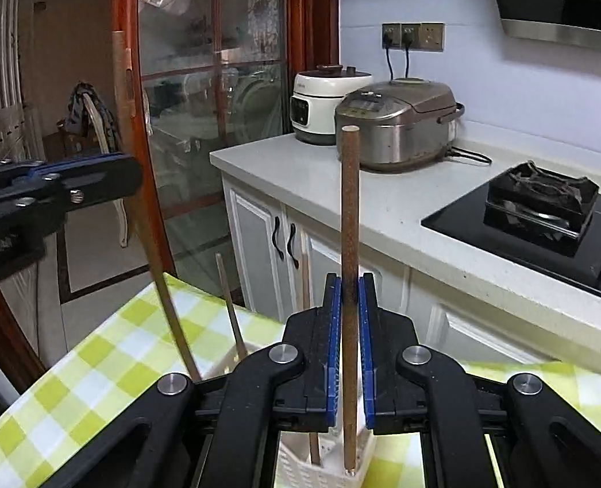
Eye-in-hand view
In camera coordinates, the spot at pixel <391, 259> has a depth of 641 mm.
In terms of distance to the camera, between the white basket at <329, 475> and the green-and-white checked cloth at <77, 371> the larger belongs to the green-and-white checked cloth.
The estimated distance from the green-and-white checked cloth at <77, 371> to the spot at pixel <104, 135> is 1892 mm.
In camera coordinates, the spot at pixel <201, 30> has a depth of 1062 mm.
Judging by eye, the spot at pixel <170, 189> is 1247 mm from the camera.
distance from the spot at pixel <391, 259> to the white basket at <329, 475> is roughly 452 mm
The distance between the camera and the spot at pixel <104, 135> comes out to 1908 mm.
